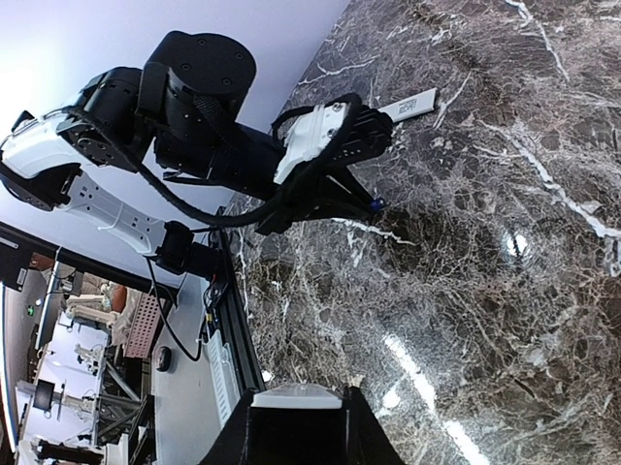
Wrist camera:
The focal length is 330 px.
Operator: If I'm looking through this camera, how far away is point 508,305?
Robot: Approximately 17.8 cm.
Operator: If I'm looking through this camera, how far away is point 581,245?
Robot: Approximately 14.8 cm.
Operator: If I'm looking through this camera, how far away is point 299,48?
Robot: Approximately 67.5 cm.
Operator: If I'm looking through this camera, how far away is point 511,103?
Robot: Approximately 21.9 cm.
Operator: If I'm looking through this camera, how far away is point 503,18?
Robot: Approximately 24.3 cm.
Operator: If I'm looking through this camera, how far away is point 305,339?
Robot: Approximately 34.3 cm.
